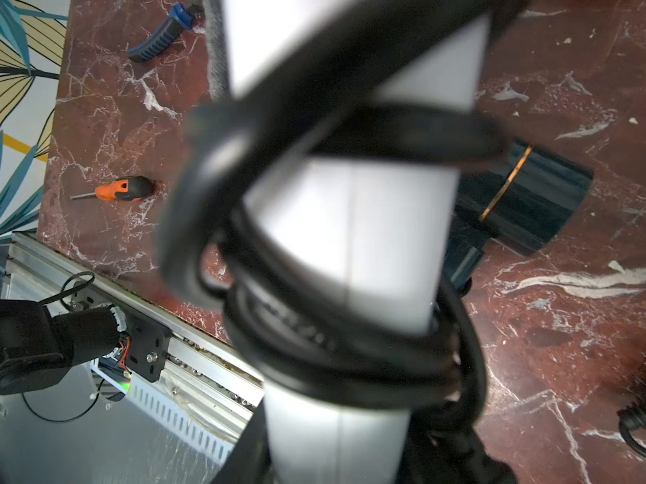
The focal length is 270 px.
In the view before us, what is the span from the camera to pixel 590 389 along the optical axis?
204mm

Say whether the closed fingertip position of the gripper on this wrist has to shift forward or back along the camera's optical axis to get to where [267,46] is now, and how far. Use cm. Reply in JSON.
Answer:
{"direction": "back", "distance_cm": 6.0}

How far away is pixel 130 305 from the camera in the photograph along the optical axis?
400 mm

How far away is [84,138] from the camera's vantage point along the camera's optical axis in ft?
1.438

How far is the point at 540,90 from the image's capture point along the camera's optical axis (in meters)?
0.213

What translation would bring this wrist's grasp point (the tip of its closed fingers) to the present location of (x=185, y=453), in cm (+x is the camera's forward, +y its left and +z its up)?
(26.3, 18.0, -20.3)

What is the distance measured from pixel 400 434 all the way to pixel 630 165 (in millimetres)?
265

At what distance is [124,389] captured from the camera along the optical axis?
40.3 cm

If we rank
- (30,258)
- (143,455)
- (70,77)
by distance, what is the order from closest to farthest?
1. (143,455)
2. (70,77)
3. (30,258)

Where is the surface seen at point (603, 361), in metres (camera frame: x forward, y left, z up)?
(0.201, -0.214, -0.085)

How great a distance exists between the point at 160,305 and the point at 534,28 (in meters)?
0.491

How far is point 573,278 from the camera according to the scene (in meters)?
0.207

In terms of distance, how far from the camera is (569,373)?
0.209 meters

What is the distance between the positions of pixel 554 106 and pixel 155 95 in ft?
1.494

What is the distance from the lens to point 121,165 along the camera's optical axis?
15.96 inches

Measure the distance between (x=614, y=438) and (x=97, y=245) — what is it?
0.624 meters

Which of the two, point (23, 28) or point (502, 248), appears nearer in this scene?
point (502, 248)

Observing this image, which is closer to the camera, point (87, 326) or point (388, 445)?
point (388, 445)

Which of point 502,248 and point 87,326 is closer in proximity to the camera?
point 502,248

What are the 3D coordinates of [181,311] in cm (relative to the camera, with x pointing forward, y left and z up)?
(36.4, 18.4, -8.5)

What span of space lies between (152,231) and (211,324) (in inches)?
5.87

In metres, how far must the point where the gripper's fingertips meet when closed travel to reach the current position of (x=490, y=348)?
0.197

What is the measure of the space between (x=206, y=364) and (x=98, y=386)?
0.714 feet

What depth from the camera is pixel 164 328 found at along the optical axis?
36.9cm

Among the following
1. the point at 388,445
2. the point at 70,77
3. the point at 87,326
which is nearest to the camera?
the point at 388,445

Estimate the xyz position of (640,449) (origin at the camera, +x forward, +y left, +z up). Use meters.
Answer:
(0.171, -0.207, -0.126)

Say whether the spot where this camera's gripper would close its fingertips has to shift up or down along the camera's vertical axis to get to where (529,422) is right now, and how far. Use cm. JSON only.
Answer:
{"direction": "down", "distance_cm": 8.9}
